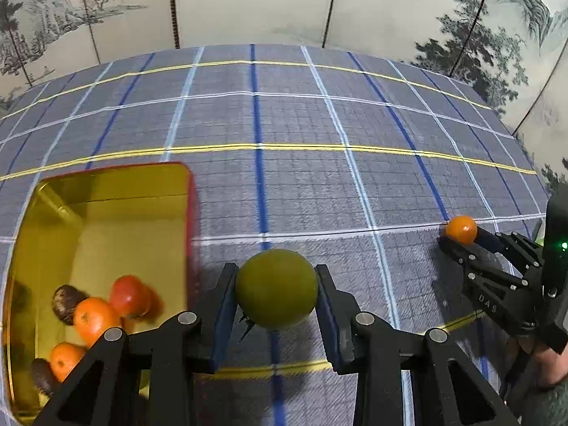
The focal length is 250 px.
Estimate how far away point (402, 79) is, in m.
0.42
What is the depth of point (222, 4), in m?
0.57
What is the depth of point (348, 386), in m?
0.15
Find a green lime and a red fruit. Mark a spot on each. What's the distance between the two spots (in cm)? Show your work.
Green lime: at (277, 287), depth ≈ 9.5 cm
Red fruit: at (129, 295), depth ≈ 14.9 cm
Difference in the image plane ≈ 10.8 cm
Depth difference = 14.9 − 9.5 = 5.4 cm
Total distance = √(difference in the image plane² + depth difference²) = √(10.8² + 5.4²) = 12.1 cm
